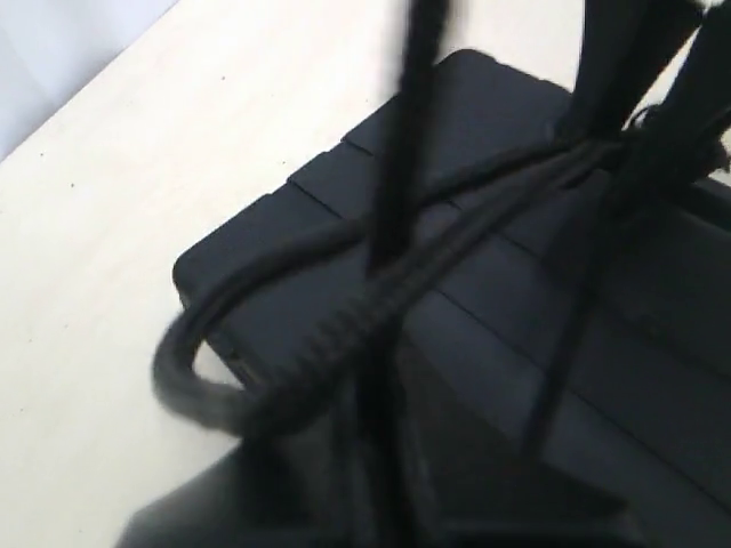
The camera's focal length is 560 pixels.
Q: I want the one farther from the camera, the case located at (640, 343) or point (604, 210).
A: point (604, 210)
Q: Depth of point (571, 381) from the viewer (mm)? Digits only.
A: 193
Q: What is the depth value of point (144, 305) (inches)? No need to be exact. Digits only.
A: 13
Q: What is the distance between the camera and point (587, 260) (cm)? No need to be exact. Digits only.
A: 22
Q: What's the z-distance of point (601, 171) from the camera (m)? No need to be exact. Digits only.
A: 0.25
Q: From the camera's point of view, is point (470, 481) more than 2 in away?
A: yep
